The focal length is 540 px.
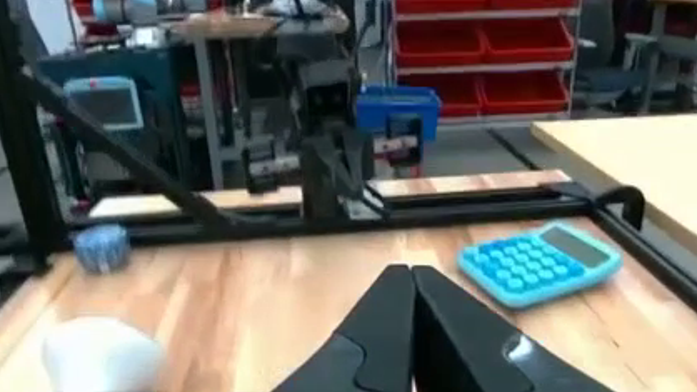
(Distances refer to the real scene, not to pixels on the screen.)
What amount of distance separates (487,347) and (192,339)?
1.630 ft

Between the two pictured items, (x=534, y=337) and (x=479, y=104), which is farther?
(x=479, y=104)

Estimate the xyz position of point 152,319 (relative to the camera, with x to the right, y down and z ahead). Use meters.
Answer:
(-0.199, 0.125, 0.556)

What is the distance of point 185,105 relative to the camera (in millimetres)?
2490

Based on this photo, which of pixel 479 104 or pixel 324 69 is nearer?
pixel 324 69

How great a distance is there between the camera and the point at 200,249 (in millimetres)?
696

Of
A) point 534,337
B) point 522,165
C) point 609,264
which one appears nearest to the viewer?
point 534,337

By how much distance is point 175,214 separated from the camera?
0.75m

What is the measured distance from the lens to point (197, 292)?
1.964ft

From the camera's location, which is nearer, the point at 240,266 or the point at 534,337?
the point at 534,337

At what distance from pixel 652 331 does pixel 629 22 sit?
3661 millimetres

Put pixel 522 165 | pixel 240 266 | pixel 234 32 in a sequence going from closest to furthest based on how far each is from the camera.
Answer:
pixel 240 266 < pixel 234 32 < pixel 522 165

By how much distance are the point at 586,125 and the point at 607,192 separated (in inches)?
15.66

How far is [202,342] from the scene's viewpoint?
0.52m

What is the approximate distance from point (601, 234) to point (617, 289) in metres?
0.13

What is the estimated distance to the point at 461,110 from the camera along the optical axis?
3378 millimetres

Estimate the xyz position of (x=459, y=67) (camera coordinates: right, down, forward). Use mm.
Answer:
(676, -784, 3274)

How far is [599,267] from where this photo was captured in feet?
1.84

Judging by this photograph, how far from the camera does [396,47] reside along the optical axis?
331.8 centimetres

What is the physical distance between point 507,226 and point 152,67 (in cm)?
187.3

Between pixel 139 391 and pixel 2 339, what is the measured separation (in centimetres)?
21.0

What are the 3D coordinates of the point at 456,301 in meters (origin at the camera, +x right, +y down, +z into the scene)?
(0.017, 0.017, 0.086)

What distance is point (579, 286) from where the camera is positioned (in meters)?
0.55
